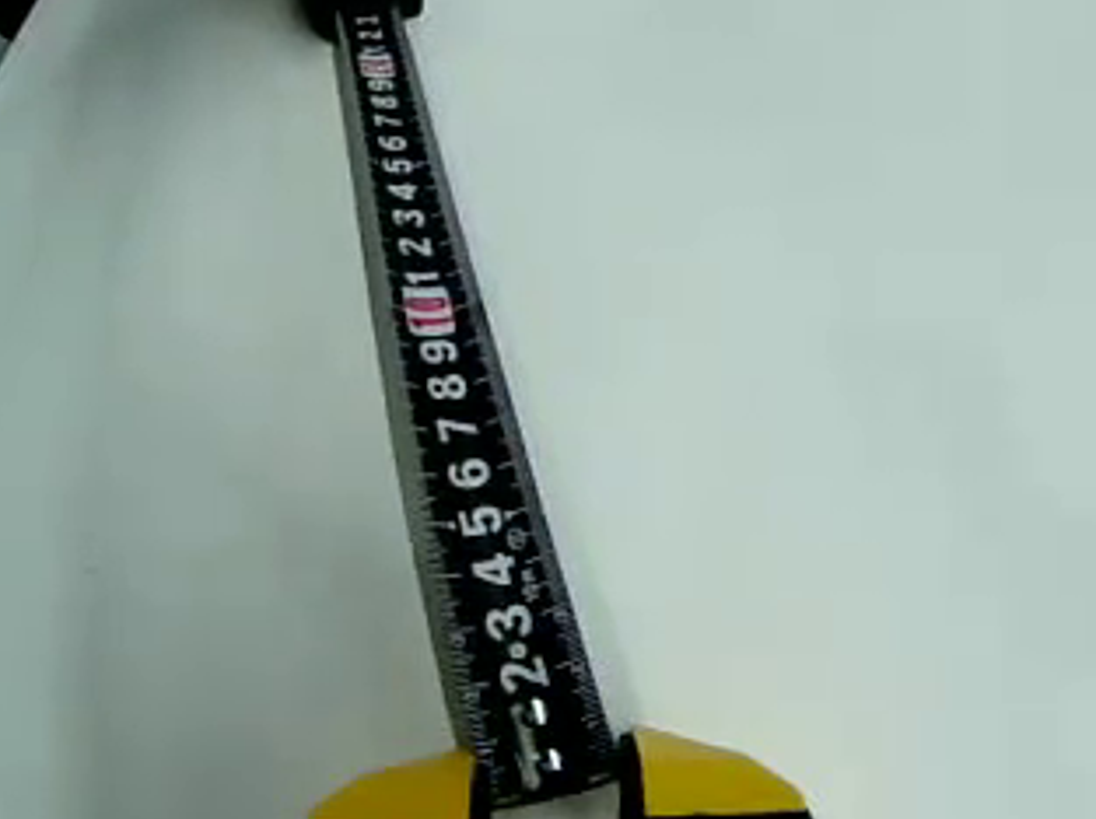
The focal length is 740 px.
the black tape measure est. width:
1 inch
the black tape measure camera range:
5 inches
